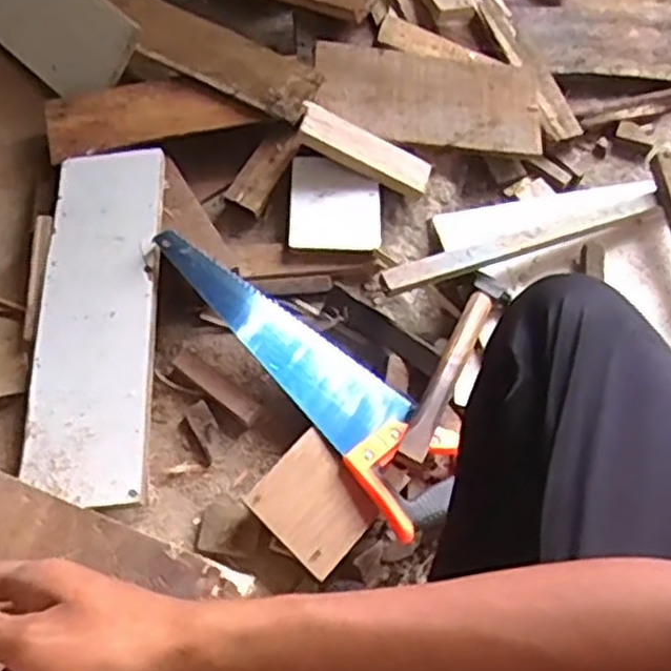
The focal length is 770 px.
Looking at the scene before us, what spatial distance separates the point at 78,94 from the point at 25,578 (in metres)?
0.738

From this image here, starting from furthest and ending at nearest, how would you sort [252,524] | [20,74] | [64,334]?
[20,74], [64,334], [252,524]

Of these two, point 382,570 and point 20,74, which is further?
point 20,74

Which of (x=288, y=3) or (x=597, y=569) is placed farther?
(x=288, y=3)

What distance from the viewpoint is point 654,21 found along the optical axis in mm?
1106

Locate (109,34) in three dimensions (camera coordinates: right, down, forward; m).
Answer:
(-0.272, -0.364, 0.931)

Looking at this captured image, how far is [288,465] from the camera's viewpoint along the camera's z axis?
741 millimetres

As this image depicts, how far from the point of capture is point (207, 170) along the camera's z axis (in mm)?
908

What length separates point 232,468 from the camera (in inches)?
30.39

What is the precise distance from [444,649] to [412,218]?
643mm

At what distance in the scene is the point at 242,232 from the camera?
90.9 cm

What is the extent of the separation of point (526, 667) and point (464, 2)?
90.5 cm

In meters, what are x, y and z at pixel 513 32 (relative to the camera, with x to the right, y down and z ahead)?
(0.243, -0.414, 1.039)

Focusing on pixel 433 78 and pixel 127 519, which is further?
pixel 433 78

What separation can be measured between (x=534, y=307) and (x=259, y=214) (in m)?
0.430

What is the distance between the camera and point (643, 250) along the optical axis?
0.916 meters

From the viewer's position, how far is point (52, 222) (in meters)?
0.867

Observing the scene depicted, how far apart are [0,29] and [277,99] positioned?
0.410 metres

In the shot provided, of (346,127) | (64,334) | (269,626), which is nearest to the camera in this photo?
(269,626)

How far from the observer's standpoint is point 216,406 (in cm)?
79.5

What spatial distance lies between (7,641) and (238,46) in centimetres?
75.9

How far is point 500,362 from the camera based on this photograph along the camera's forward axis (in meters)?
0.572

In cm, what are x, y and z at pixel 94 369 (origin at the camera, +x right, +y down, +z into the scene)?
(-24.1, 3.4, 77.8)
